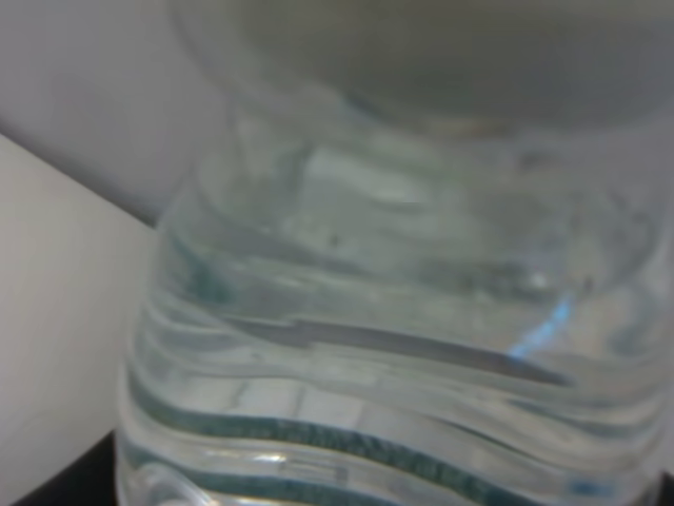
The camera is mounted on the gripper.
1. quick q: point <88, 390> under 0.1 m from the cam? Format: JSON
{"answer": false}
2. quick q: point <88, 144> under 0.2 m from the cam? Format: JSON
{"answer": false}
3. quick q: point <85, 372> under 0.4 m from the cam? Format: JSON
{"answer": true}
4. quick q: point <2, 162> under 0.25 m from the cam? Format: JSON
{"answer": false}
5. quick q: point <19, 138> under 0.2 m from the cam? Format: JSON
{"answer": false}
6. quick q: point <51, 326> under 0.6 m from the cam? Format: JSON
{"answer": true}
